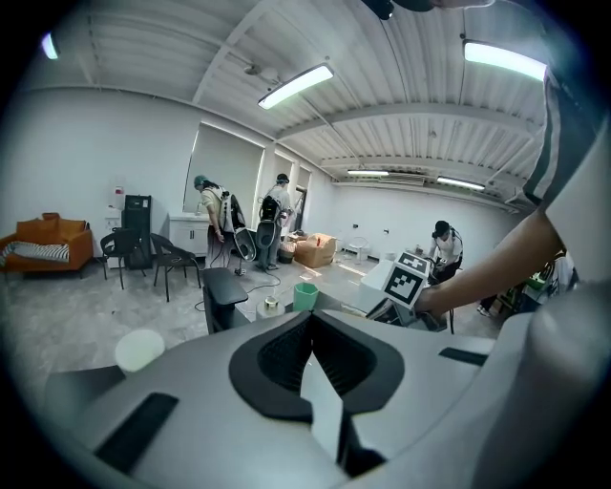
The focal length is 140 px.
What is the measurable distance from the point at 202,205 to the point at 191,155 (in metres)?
0.948

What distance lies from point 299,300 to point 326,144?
146.81 inches

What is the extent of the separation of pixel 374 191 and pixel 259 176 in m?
3.548

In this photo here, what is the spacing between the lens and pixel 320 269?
298.7 centimetres

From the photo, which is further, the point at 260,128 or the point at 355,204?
the point at 355,204

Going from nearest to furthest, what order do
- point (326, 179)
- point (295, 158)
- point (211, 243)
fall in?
point (211, 243)
point (295, 158)
point (326, 179)

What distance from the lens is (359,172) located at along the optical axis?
354.8 centimetres

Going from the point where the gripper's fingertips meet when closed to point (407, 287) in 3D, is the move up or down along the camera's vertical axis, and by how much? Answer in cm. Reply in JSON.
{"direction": "down", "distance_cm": 2.5}

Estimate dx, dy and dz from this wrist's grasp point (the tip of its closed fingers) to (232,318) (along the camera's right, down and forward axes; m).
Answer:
(-0.124, 0.064, 0.081)

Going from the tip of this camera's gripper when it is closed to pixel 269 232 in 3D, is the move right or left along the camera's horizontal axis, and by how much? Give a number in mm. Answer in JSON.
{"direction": "left", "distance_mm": 625}

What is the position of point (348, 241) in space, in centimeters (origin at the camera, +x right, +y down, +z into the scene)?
(143.7, -3.9, 497.4)

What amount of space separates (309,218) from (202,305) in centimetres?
380.5

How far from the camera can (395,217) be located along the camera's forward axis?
4053 mm

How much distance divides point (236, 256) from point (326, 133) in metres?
3.198

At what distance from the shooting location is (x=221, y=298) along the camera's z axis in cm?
15.1

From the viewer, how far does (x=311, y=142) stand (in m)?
3.116

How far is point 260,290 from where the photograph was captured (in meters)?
1.796

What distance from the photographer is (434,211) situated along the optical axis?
3.374 metres

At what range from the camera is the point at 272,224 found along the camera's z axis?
7.311 feet

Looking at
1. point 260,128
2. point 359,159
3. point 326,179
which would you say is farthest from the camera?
point 326,179

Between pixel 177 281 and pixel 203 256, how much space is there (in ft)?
2.233

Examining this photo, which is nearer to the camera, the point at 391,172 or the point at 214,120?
the point at 214,120

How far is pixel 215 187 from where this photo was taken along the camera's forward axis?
1543mm

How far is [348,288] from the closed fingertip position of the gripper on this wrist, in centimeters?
243.4

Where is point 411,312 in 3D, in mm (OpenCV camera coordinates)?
(186, 127, 211)

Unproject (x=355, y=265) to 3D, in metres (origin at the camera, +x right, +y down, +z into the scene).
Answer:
(1.230, 0.618, 3.611)
